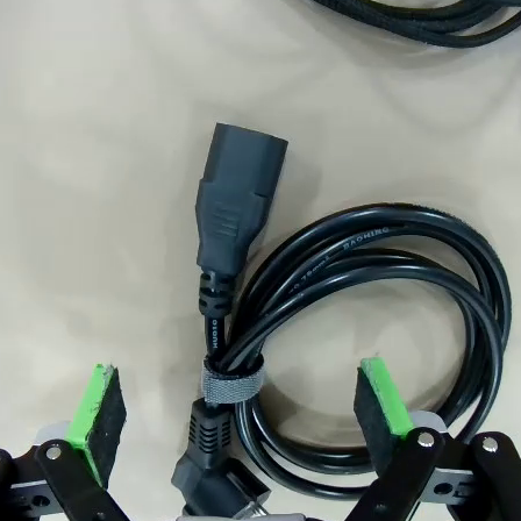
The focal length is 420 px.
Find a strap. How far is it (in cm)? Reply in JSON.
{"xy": [232, 385], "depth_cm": 13.9}
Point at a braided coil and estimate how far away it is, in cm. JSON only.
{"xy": [391, 11], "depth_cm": 11.6}
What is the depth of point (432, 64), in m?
0.127
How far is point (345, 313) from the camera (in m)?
0.157
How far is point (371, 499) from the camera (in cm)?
7.8
